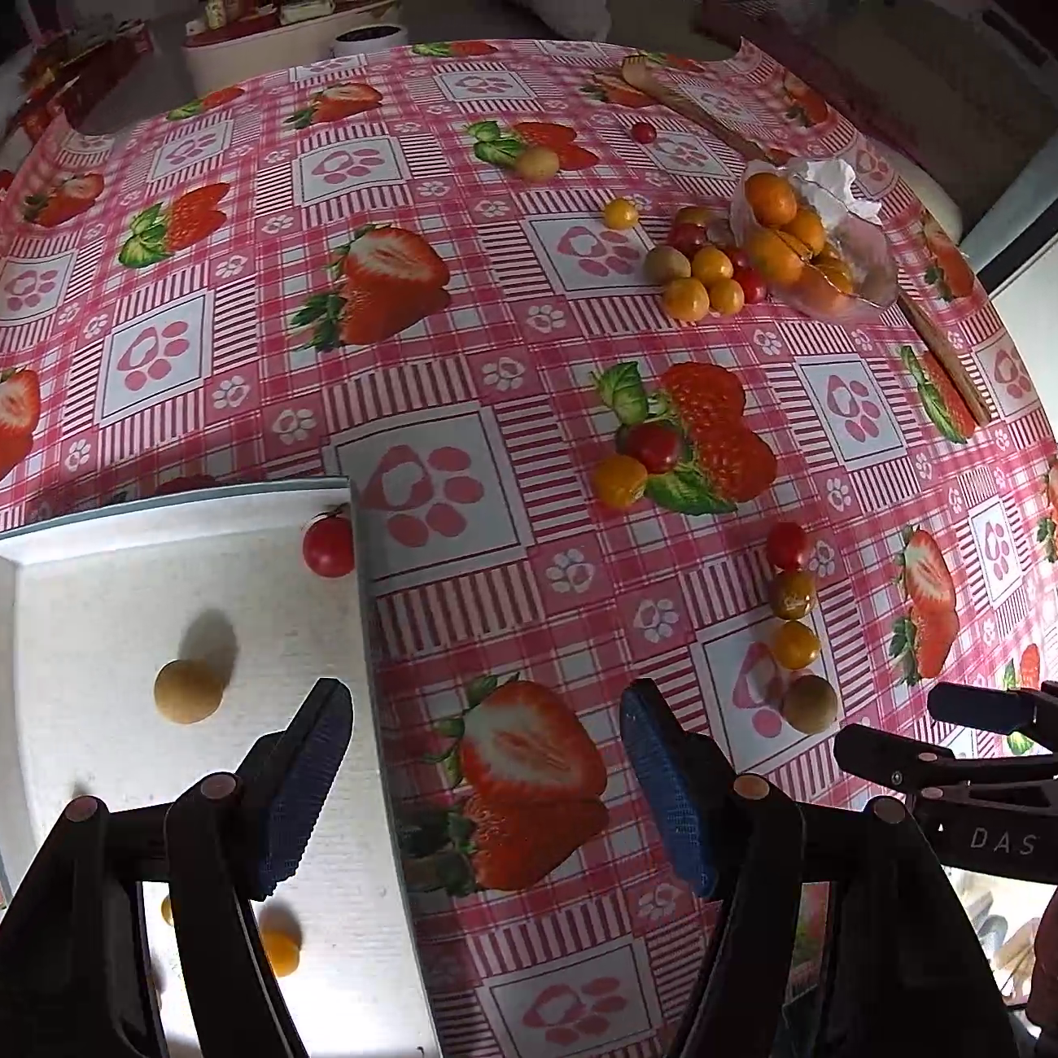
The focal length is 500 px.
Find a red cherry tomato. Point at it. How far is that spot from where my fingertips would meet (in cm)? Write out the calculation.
Where the fingertips would meet: at (484, 687), depth ≈ 13.1 cm
Red cherry tomato: at (328, 544), depth ≈ 17.6 cm
Ahead = object depth − fingertip depth = 17.6 − 13.1 = 4.5 cm
Right of the fingertips ≈ -5.6 cm
Down from the fingertips ≈ -3.9 cm
Total distance = √(ahead² + right² + down²) = √(4.5² + (-5.6)² + (-3.9)²) = 8.2 cm
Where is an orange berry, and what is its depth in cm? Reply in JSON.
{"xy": [279, 945], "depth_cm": 14.3}
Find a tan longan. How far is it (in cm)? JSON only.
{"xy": [188, 690], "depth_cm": 15.5}
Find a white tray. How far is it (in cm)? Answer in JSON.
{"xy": [74, 619], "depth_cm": 17.6}
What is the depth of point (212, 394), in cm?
20.7
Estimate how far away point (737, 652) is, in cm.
19.5
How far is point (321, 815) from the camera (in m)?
0.17
